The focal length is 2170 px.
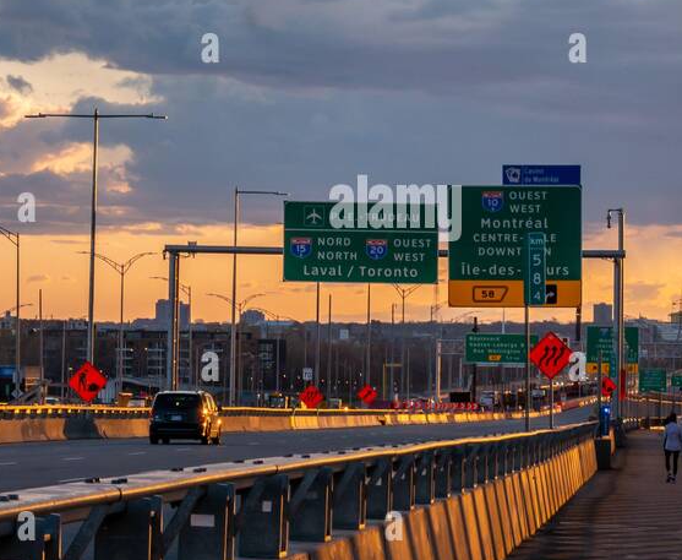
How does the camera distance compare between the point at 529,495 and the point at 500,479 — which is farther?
the point at 529,495

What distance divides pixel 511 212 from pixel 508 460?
29.3 metres

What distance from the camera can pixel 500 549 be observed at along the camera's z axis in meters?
26.4

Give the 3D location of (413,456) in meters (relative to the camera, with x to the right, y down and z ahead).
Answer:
(0.63, 1.54, 18.91)

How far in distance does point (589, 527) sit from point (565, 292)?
25168 millimetres

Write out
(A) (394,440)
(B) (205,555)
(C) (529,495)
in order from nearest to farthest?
(B) (205,555) → (C) (529,495) → (A) (394,440)

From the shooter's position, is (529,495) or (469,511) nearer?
(469,511)

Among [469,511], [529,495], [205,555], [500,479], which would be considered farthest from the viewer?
[529,495]

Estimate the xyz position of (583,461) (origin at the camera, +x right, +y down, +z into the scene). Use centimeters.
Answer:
(658, 492, 5870)

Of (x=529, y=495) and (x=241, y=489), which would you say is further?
(x=529, y=495)

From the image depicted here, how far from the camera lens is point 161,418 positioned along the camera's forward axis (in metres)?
62.5

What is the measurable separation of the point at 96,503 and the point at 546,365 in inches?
1578

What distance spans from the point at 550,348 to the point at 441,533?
29480 millimetres

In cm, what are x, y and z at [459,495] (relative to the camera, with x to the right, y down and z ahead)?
(122, 221, 2216)

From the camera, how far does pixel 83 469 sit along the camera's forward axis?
36.6 m

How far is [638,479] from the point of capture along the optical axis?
198 feet

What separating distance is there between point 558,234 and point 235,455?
55.4 feet

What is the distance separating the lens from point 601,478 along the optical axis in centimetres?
6265

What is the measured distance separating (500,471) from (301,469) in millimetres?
15819

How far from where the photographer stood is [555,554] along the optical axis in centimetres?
2792

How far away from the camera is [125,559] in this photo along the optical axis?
367 inches

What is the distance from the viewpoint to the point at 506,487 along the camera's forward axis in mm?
28816

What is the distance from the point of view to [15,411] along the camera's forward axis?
228ft
